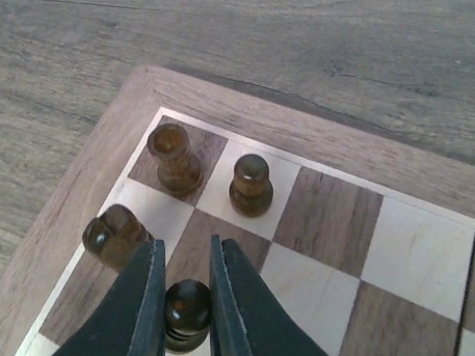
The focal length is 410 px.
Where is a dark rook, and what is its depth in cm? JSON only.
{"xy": [174, 156], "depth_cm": 12.8}
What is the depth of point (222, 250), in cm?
8.3
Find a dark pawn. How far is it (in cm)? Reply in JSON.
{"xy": [187, 311], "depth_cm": 8.7}
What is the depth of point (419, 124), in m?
0.180
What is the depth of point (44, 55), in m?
0.234
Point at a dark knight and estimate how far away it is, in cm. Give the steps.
Pixel: (113, 236)
Edges: (95, 256), (134, 216)
Size in pixels = √((134 − 95)² + (256 − 216)²) = 56 px
Real size ≈ 1.5 cm
Depth = focal length × real size ÷ size in pixels = 410 × 1.5 ÷ 56 = 11.0 cm
